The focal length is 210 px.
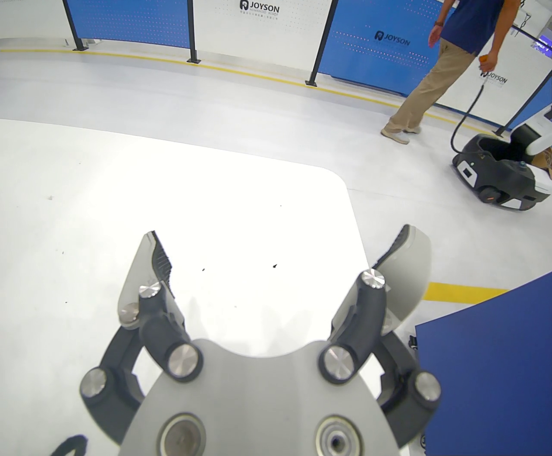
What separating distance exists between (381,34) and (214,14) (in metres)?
1.774

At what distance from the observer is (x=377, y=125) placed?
6.729 feet

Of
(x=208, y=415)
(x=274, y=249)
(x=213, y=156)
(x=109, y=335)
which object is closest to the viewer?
(x=208, y=415)

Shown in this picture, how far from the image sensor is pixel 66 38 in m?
2.258

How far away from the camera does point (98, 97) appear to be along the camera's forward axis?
5.420 feet

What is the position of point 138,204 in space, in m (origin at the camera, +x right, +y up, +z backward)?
(-0.188, 0.028, -0.307)

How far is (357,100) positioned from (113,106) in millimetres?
2474

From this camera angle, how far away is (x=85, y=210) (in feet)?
0.940

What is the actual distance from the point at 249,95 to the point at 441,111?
105.05 inches

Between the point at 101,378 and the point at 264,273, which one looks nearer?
the point at 101,378

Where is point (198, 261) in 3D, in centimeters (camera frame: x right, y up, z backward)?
(-8.6, -5.0, -26.6)

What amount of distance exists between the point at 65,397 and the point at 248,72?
292.4 cm

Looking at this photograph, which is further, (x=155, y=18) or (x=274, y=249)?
(x=155, y=18)

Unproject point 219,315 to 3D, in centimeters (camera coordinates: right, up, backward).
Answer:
(-5.1, -10.3, -23.0)

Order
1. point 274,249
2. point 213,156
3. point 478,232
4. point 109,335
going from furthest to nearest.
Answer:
point 478,232 > point 213,156 > point 274,249 > point 109,335

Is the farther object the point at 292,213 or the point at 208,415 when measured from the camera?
the point at 292,213

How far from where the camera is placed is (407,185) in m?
1.513

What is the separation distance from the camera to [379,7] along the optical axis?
182.7 cm

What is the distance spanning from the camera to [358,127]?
1.948 m

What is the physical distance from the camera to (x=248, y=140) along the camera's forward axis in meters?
1.540

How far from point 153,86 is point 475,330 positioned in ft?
8.685

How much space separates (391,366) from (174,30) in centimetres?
319.4

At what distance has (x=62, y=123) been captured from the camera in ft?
4.586
